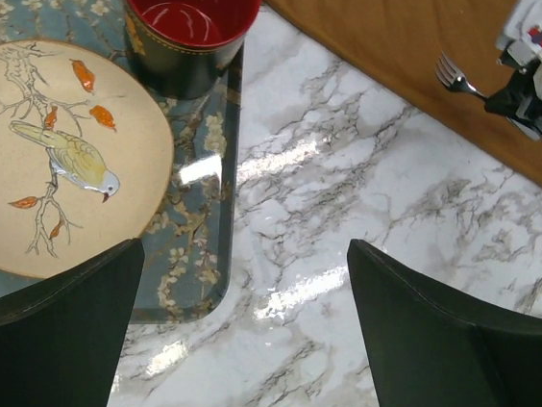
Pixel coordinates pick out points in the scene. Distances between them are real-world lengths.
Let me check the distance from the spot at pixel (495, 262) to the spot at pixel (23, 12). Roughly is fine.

0.60 metres

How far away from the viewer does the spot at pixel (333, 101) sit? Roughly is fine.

0.44 metres

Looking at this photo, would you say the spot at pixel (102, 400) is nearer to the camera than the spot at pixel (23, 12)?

Yep

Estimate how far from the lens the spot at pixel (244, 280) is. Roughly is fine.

0.39 metres

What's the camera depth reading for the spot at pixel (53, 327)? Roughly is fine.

0.09 metres

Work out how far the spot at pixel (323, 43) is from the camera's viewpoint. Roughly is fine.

0.44 metres

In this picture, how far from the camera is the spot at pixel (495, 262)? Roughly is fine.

0.49 metres

